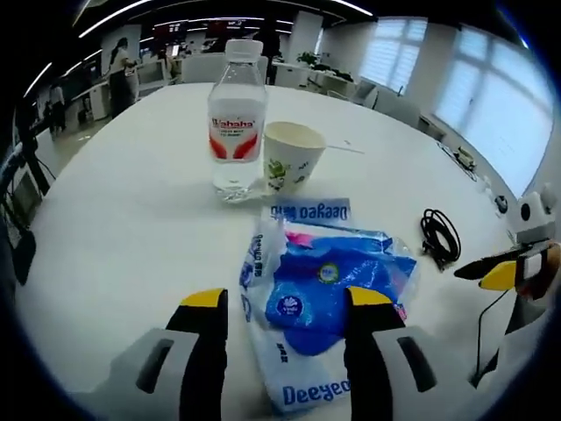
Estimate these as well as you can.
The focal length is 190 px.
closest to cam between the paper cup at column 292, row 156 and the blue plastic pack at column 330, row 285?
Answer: The blue plastic pack is closest.
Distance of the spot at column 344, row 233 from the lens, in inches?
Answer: Roughly 7.5 in.
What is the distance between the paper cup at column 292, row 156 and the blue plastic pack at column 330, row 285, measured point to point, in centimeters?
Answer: ~12.9 cm
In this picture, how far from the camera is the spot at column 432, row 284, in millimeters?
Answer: The depth is 184 mm.
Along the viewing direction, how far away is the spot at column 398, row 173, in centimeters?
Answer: The depth is 37.5 cm.
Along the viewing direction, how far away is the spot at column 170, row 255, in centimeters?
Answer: 15.6 cm.
